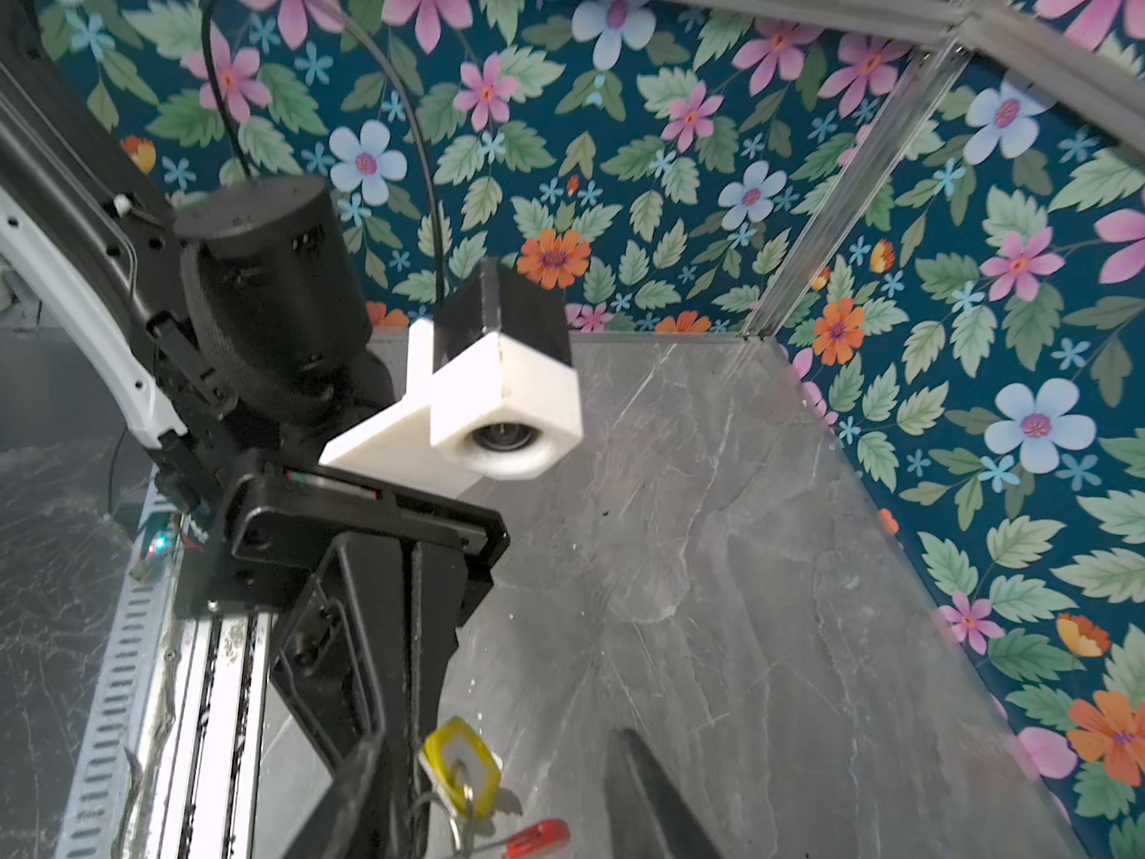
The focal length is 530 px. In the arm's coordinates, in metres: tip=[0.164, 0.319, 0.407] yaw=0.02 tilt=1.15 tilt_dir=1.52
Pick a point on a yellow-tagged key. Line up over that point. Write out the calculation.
Yellow-tagged key: at (459, 757)
Going straight down, the gripper lands at: (461, 801)
Gap right in the image ≈ 0.000 m
Gap up in the image ≈ 0.010 m
Image right, in the arm's axes = (cos(yaw), sin(yaw)) = (cos(0.02), sin(0.02)) = (1.000, 0.020)
Image up, in the arm's axes = (-sin(yaw), cos(yaw)) = (-0.020, 1.000)
Move = gap right × image right + gap up × image up = 0.000 × (1.000, 0.020) + 0.010 × (-0.020, 1.000) = (0.000, 0.010) m
Target = tip + move = (0.164, 0.319) + (0.000, 0.010) = (0.164, 0.329) m
Length of the move = √(0.000² + 0.010²) = 0.010 m
Already lined up (within 0.02 m)? 0.010 < 0.02, so yes
